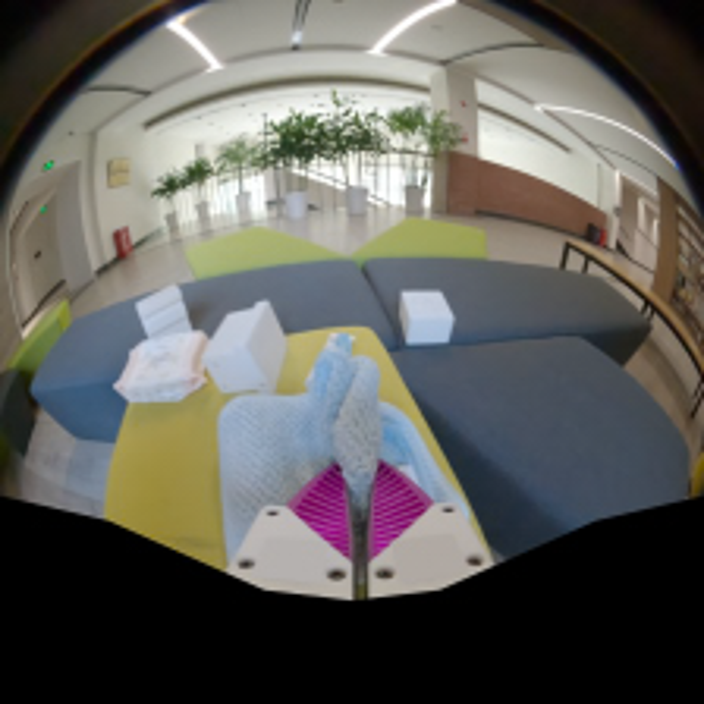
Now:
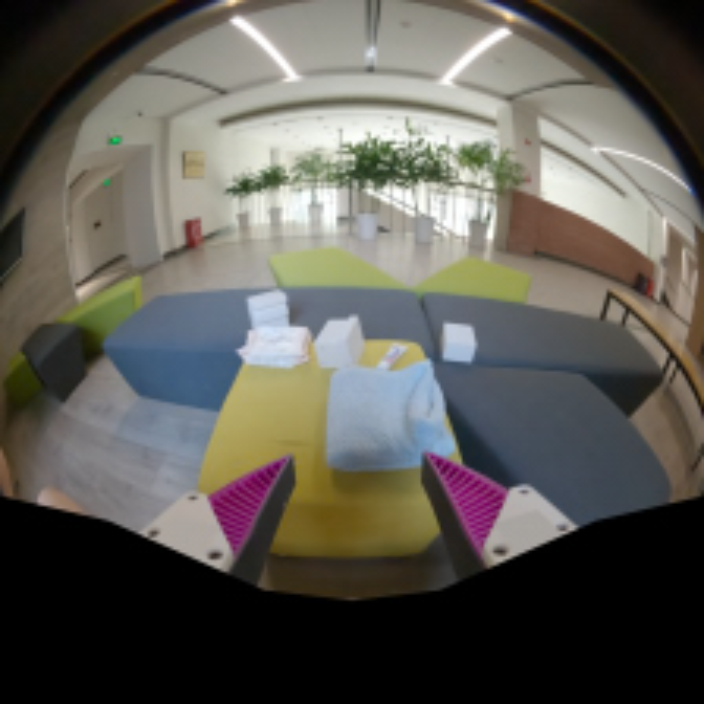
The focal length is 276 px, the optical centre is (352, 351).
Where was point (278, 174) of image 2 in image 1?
[202, 167]
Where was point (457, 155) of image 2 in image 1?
[387, 121]
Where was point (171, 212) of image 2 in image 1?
[99, 225]
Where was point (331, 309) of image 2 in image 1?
[248, 297]
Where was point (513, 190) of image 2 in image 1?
[450, 151]
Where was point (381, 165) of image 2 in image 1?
[307, 139]
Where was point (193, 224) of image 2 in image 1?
[121, 234]
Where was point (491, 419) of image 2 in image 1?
[498, 427]
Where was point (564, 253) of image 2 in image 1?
[508, 209]
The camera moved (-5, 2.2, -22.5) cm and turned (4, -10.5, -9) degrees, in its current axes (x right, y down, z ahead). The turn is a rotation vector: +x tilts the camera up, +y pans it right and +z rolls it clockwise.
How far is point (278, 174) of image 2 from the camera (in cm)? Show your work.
Match in image 1: (202, 167)
Lens distortion: too large to triangulate
Depth by eye ~ 524.1 cm
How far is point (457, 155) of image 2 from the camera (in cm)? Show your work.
Match in image 1: (387, 121)
Lens distortion: too large to triangulate
Depth by eye ~ 316.7 cm
